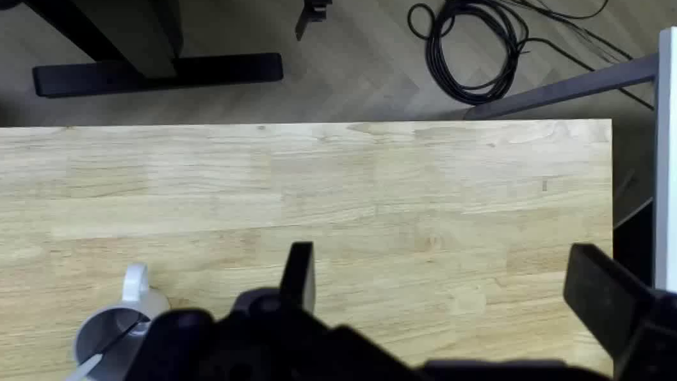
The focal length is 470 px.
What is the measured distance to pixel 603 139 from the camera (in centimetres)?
74.5

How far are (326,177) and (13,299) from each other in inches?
16.14

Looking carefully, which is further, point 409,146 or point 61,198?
point 409,146

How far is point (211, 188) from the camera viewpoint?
620 mm

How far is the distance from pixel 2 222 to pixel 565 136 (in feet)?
2.57

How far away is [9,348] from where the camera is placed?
0.58 m

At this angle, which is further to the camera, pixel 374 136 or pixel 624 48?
pixel 624 48

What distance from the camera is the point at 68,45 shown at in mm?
1214

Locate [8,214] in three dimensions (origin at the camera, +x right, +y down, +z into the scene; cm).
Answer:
(-39.3, 2.9, 57.3)

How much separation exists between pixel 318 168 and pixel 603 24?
134.9 cm

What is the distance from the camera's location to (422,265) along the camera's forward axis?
2.245ft

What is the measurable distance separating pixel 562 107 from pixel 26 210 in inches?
58.13

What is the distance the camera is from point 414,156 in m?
0.68

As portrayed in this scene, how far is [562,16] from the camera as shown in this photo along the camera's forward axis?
148.9 centimetres

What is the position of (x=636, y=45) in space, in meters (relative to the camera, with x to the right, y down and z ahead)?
(0.995, -0.484, 1.551)

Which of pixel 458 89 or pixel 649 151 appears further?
pixel 649 151

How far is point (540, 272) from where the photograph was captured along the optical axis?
2.382 feet
